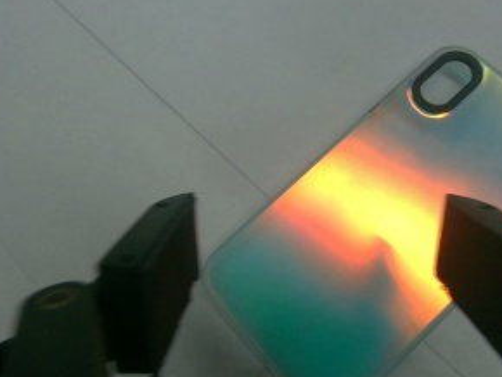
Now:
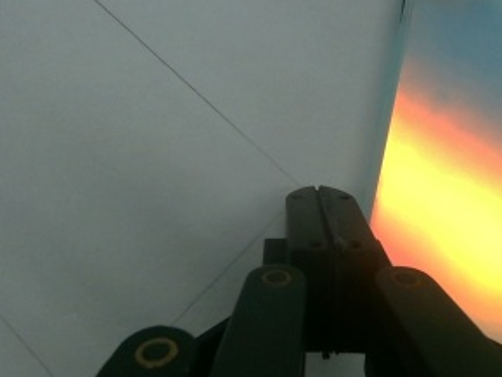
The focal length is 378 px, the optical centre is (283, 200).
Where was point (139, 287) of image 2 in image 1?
[224, 355]
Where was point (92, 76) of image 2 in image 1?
[186, 185]
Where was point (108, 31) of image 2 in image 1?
[198, 150]
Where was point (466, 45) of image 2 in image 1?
[472, 167]
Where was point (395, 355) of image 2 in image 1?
on the gripper
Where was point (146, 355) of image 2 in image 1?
on the gripper
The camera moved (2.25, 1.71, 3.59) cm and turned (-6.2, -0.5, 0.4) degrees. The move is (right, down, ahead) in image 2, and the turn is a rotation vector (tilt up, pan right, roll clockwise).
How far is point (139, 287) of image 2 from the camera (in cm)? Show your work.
In image 1: (224, 355)
Lens distortion: small
With the camera's turn undone = (224, 355) rotated by (6.2, 0.5, -0.4) degrees = (230, 309)
Parallax in x = 230 - 139 = 91 px
Pixels from centre = 230 - 283 = -53 px
Depth = (focal length · move right - pixels from centre · move ahead) / parallax = (378 · 2.25 - (-53) · 3.59) / 91 = (850.5 - (-190.27)) / 91 = 1040.77 / 91 = 11.4 cm
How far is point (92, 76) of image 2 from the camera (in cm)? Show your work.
In image 1: (186, 185)
Lens distortion: small
With the camera's turn undone = (186, 185) rotated by (6.2, 0.5, -0.4) degrees = (188, 144)
Parallax in x = 188 - 92 = 96 px
Pixels from centre = 188 - 283 = -95 px
Depth = (focal length · move right - pixels from centre · move ahead) / parallax = (378 · 2.25 - (-95) · 3.59) / 96 = (850.5 - (-341.05)) / 96 = 1191.55 / 96 = 12.4 cm
